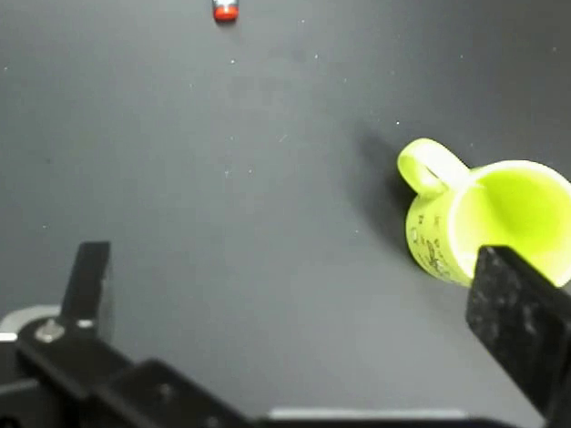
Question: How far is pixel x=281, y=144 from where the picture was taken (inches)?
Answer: 20.9

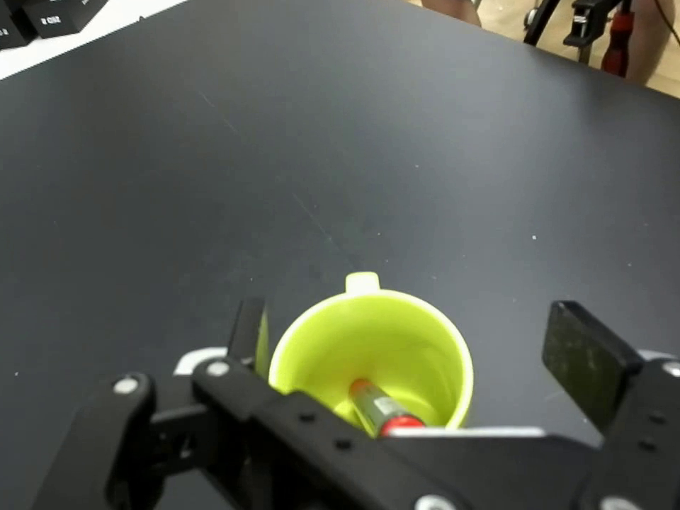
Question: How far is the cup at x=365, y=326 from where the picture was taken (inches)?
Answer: 10.3

